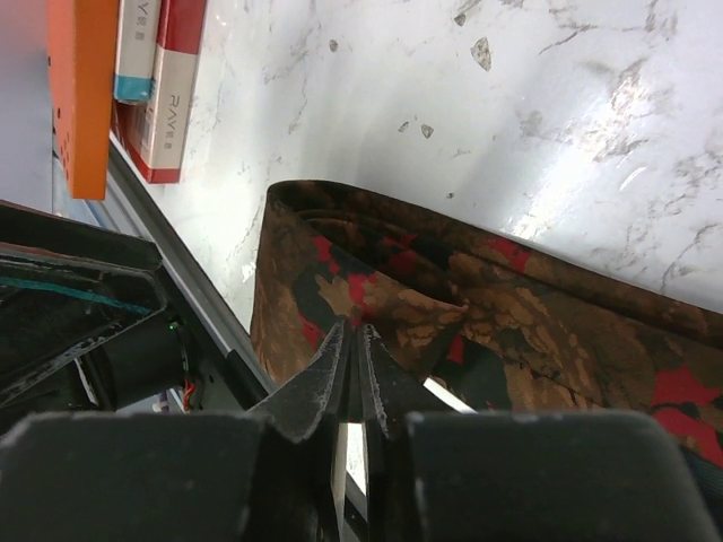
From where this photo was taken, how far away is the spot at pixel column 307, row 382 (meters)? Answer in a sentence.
The depth is 0.094 m.
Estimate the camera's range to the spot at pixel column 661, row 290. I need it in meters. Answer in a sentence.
I'd say 0.133 m.
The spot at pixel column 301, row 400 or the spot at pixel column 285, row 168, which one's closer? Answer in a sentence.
The spot at pixel column 301, row 400 is nearer the lens.
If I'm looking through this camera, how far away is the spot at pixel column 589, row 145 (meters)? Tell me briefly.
About 0.138 m.
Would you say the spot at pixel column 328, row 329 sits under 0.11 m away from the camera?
No.
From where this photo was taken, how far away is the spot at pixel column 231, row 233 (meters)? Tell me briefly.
Around 0.287 m.
